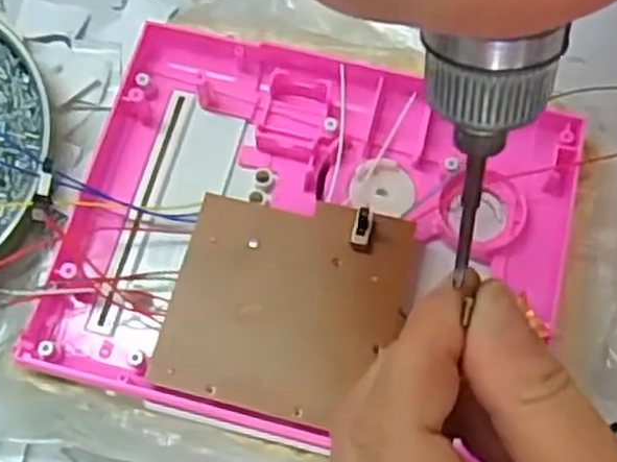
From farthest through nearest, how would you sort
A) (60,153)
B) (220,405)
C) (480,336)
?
(60,153) > (220,405) > (480,336)

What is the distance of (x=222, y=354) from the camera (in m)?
0.25

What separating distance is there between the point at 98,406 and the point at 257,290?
62mm

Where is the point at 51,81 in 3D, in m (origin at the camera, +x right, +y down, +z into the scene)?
(-0.106, -0.062, 0.330)

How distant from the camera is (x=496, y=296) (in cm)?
17.4

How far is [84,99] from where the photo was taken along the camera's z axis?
0.33 m

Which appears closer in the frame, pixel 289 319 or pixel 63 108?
pixel 289 319

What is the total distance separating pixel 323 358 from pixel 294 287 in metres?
0.03

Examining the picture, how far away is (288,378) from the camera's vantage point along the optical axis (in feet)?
0.82

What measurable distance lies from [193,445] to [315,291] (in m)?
0.06

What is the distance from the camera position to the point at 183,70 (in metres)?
0.30

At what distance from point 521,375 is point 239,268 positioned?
0.392 feet

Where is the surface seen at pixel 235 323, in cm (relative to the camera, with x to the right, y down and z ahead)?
(-2.4, 3.0, 25.8)

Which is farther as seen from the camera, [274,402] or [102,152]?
[102,152]

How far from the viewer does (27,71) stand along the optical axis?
0.31m

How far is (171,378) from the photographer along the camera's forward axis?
0.25 m

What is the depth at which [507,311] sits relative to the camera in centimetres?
17.3

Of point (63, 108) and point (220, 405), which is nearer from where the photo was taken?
point (220, 405)

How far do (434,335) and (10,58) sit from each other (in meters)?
0.22

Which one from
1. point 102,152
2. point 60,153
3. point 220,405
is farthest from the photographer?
point 60,153

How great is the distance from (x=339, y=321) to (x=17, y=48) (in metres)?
0.17

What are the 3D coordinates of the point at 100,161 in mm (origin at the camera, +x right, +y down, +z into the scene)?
(-74, -25, 285)

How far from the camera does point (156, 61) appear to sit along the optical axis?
0.971ft
